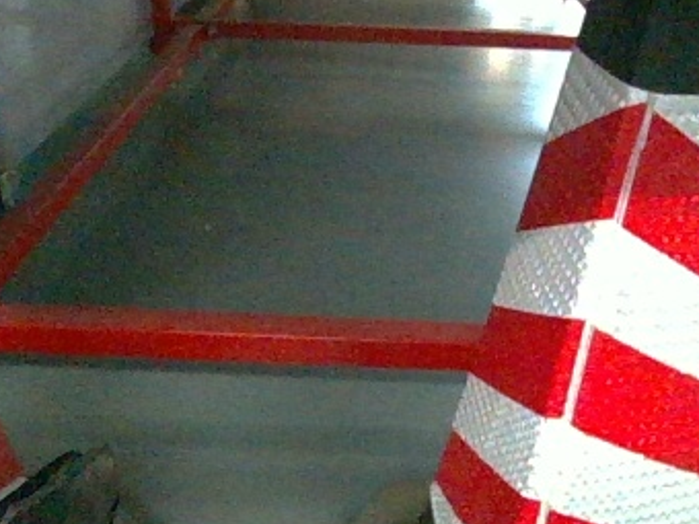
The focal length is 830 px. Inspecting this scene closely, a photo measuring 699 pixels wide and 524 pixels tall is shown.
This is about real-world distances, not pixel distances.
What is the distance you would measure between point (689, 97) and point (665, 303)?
118 mm

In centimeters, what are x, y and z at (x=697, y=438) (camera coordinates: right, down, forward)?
(22.3, 11.3, 51.6)

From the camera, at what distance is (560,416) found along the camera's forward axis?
0.504m

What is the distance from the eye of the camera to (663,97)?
434 mm

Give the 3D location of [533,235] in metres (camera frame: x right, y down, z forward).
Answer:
(0.121, -0.017, 0.541)

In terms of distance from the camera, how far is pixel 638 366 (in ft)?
1.608

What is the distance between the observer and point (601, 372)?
489 millimetres

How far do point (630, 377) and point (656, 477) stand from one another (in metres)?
0.082

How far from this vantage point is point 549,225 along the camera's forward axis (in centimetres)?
51.9

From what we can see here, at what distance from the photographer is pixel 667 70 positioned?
1.414ft

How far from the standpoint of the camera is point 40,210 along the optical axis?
114.4 centimetres

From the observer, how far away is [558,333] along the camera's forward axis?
1.638 feet

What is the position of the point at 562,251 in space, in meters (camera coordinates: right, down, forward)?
(0.129, -0.006, 0.500)

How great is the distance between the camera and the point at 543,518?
530mm
